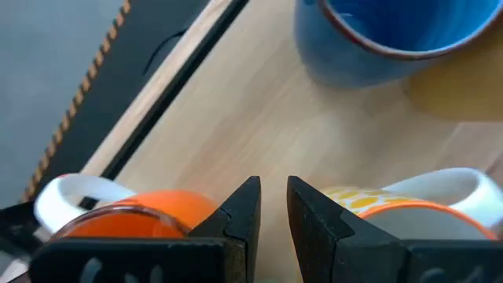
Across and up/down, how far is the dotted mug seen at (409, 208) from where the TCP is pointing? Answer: 0.050 metres right; 0.002 metres down
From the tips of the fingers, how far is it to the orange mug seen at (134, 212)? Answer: 0.062 metres
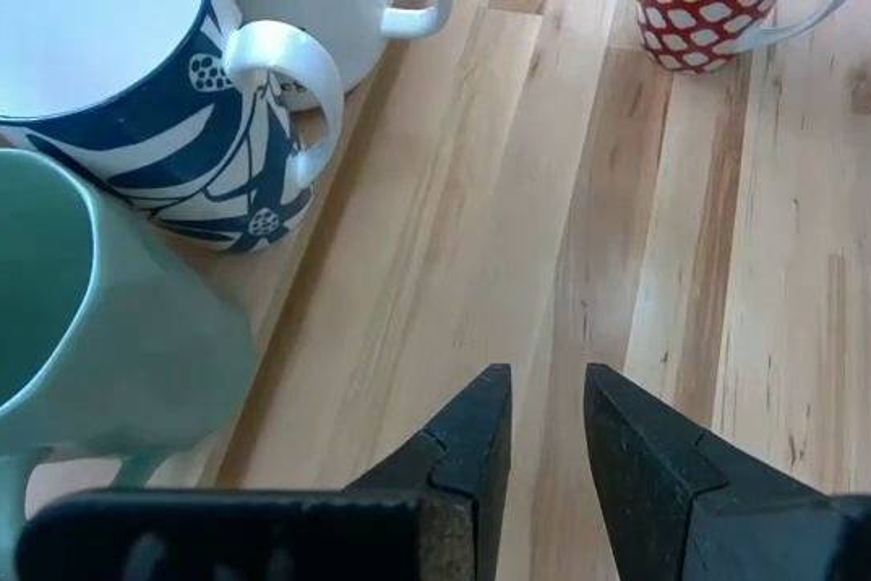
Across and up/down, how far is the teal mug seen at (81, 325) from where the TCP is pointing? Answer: 0.116 metres left; 0.004 metres up
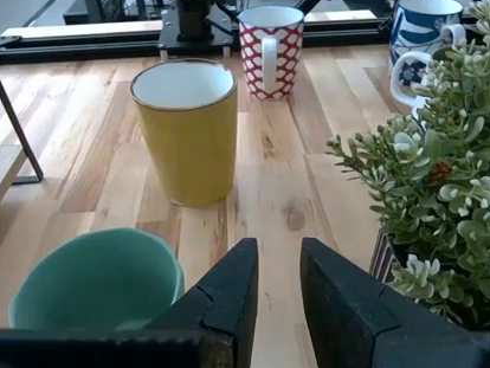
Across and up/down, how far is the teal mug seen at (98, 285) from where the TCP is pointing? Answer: 0.106 metres left; 0.085 metres down
